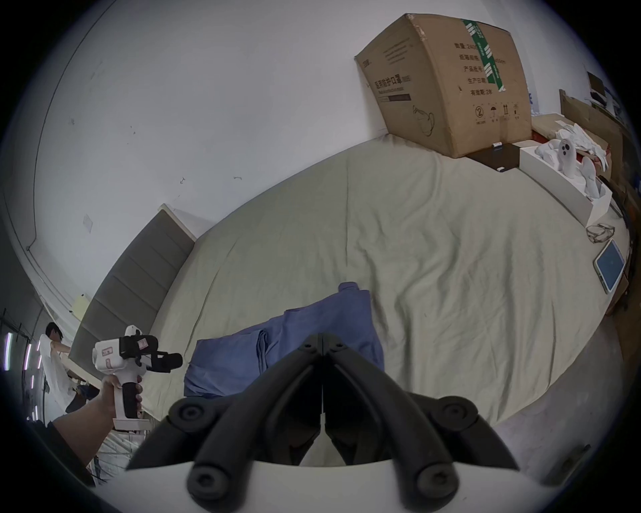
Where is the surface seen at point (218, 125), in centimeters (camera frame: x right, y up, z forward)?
(-57.2, 73.6, 79.7)

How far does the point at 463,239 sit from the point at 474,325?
0.163 meters

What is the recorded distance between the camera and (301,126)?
0.873 metres

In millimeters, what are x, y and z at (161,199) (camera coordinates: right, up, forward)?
(-1149, 411, 1010)

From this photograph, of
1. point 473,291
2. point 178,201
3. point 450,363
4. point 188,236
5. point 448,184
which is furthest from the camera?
point 188,236

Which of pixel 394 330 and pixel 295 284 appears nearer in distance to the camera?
pixel 394 330

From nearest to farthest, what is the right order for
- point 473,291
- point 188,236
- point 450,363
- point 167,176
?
1. point 450,363
2. point 473,291
3. point 167,176
4. point 188,236

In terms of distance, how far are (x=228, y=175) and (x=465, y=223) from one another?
118.4 cm

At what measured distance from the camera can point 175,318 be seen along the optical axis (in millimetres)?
580

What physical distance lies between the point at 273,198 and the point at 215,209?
1.795 ft

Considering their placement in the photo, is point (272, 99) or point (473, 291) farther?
point (272, 99)

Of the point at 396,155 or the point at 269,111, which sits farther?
the point at 269,111

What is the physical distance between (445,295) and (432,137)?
2.011ft

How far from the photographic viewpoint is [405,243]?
34.5 cm

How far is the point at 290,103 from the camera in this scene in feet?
2.563

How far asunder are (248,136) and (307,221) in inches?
28.96

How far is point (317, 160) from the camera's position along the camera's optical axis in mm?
1010

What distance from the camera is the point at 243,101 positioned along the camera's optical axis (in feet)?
2.406

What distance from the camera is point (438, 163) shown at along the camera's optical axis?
1.570 ft

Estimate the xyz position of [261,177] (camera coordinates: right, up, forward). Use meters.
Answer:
(-0.352, 0.478, 1.045)

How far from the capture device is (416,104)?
49.0cm

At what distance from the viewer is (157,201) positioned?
1.010 m

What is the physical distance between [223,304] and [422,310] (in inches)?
19.27
